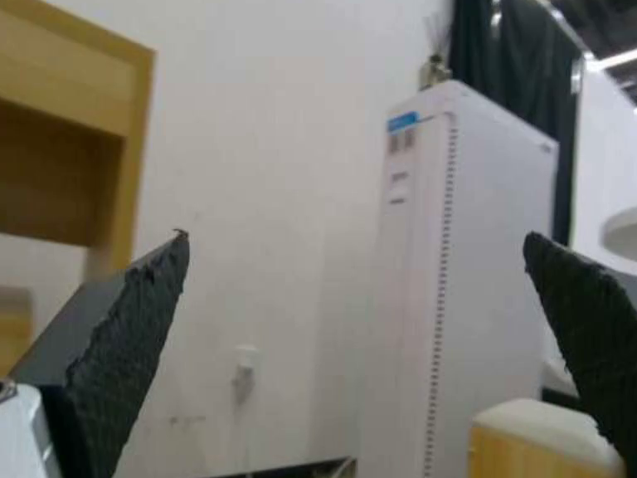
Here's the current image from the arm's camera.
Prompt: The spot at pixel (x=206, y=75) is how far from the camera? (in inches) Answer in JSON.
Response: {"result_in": 52.7}

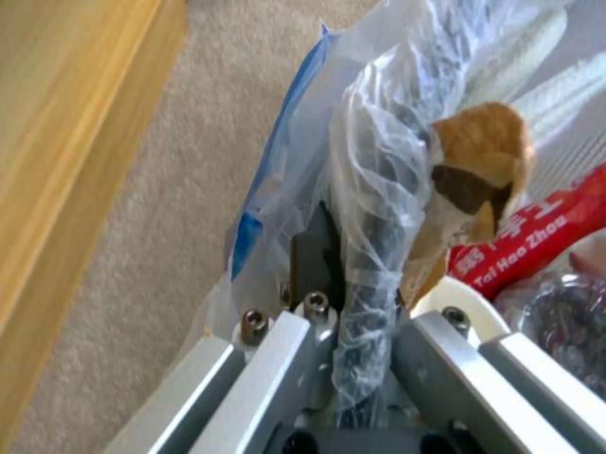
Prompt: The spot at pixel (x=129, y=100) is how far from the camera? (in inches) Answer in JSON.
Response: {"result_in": 15.5}

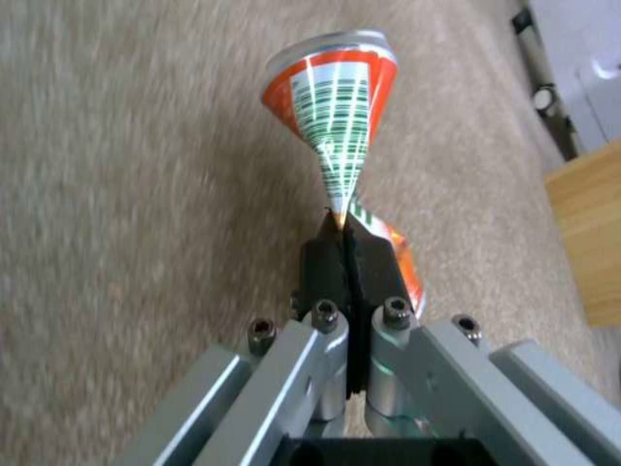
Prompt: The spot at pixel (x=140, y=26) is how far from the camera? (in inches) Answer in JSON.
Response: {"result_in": 5.6}

